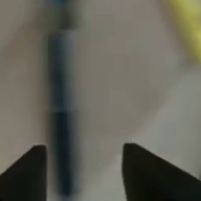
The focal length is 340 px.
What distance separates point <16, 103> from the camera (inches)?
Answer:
It's about 6 in away.
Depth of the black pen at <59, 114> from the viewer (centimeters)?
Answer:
Depth: 15 cm.
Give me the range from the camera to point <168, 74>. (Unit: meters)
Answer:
I'd say 0.16 m.
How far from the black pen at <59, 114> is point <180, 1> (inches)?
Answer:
Close to 3 in.
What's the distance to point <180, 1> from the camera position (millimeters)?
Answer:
Estimated at 150 mm.
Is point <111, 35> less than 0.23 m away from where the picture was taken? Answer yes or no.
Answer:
Yes
